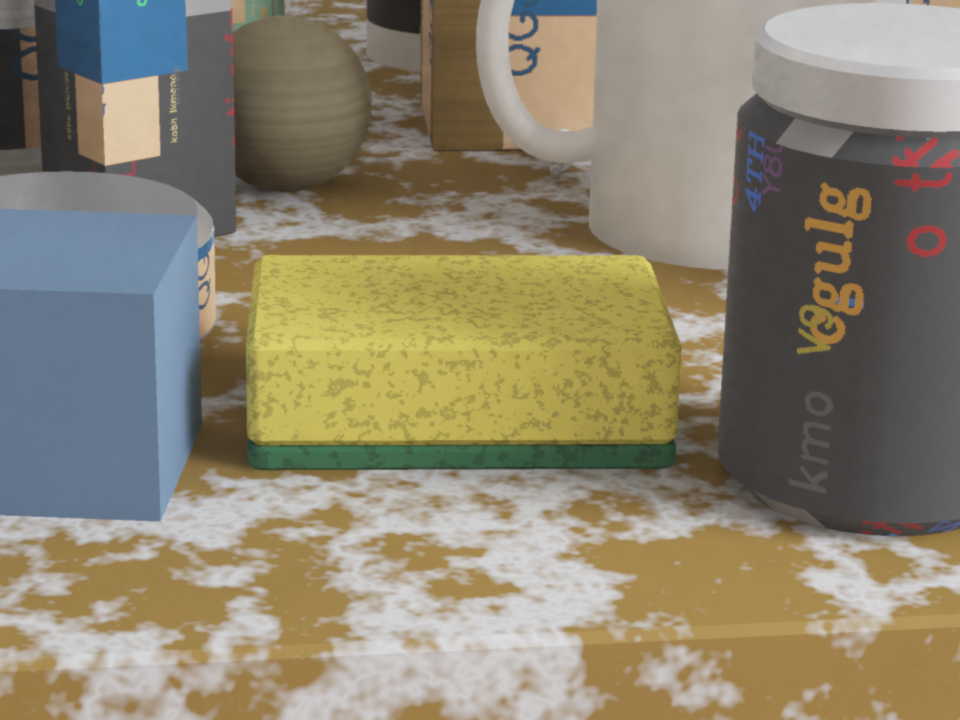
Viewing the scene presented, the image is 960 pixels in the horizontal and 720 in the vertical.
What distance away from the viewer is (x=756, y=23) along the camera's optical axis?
67.7cm

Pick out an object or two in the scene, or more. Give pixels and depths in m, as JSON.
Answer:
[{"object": "sponge", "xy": [460, 363], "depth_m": 0.549}]

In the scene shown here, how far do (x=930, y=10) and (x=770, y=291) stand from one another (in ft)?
0.264

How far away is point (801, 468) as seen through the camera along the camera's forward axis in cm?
52.4

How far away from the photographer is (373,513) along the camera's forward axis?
0.535m

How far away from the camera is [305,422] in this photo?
55.2 cm

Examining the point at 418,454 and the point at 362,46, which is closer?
the point at 418,454

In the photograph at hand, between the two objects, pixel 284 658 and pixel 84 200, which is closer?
pixel 284 658

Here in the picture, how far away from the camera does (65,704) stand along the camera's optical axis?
1.544 ft

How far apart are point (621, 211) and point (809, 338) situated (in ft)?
0.681

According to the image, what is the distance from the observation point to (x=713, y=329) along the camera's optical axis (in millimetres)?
655

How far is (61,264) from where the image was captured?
1.731 feet

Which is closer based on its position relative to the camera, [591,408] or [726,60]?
[591,408]

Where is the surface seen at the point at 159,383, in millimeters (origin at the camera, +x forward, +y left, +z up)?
(521, 71, -5)

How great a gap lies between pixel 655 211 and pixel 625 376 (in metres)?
0.161

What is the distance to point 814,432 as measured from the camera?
0.520 meters

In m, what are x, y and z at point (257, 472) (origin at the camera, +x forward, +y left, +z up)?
(0.556, 0.053, -0.027)

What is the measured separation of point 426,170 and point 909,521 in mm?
315
